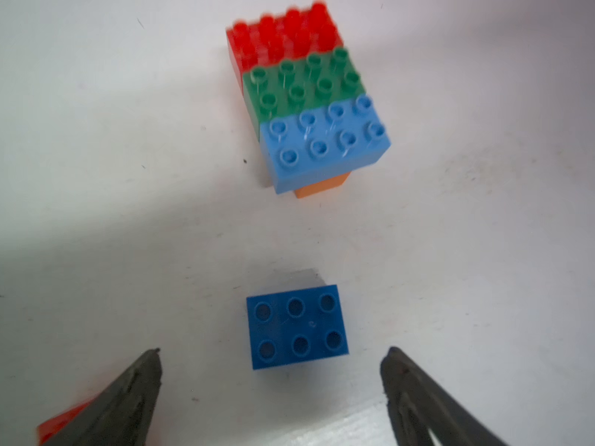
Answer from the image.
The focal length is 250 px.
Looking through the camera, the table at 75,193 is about 142 mm away.
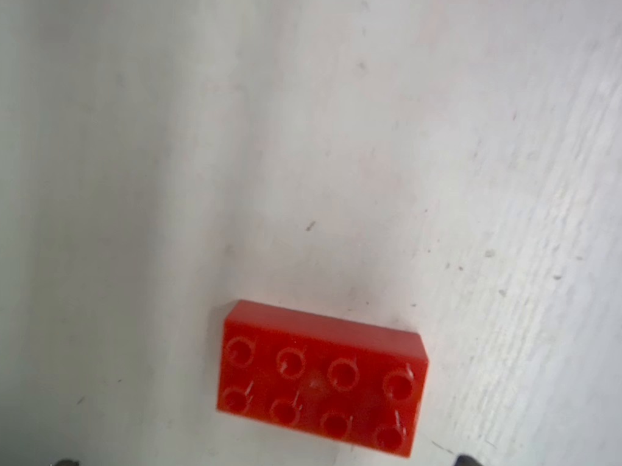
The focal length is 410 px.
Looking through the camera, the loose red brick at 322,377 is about 127 mm away.
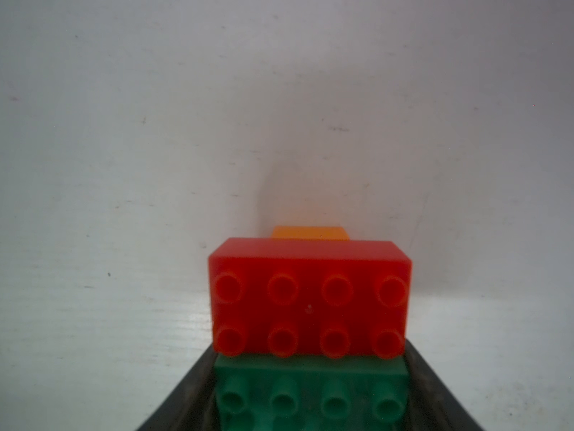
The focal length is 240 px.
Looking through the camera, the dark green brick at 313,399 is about 68 mm away.
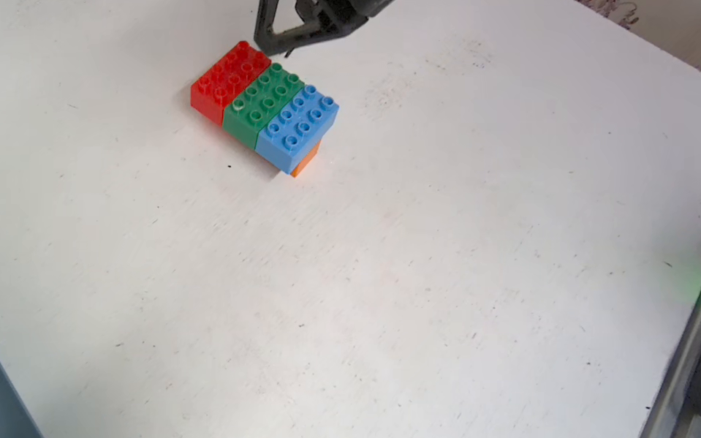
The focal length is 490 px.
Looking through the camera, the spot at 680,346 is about 414 mm away.
